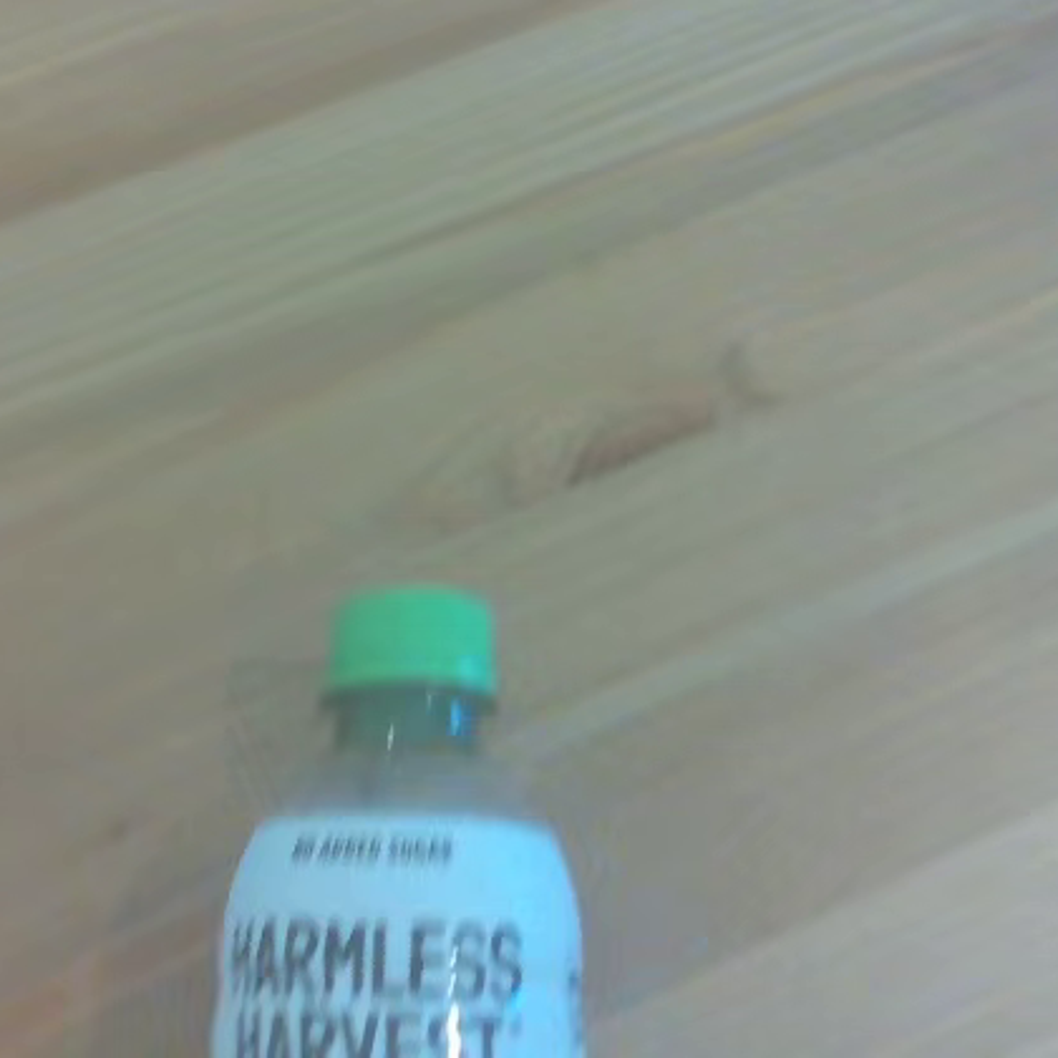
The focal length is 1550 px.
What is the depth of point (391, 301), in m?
0.33
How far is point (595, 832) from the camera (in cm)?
29.1
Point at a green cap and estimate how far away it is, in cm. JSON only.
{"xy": [404, 631], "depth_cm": 26.1}
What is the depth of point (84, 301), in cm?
33.2
